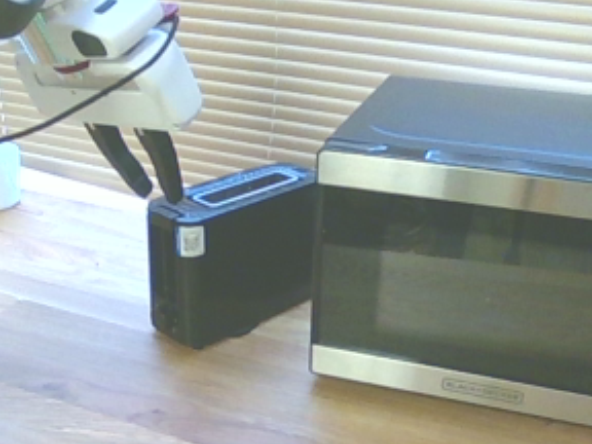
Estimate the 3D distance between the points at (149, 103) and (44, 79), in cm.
13.1
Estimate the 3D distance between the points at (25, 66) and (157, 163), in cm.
14.8
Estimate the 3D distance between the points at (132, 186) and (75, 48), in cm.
18.5
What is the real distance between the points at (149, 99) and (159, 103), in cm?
1.2
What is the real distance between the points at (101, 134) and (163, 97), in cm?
13.8
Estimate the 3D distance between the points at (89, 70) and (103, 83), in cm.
1.7
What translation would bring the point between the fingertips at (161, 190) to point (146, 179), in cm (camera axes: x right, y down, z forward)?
-1.7, -1.3, 1.5
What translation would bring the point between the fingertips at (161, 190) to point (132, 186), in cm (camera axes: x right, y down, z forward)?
-2.9, -0.5, 0.3
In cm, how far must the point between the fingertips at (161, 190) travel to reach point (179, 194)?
3.5
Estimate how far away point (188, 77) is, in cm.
67.0
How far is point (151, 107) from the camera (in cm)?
68.2
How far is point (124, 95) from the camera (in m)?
0.691
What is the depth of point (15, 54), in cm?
74.0
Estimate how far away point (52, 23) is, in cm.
63.8
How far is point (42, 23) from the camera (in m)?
0.641
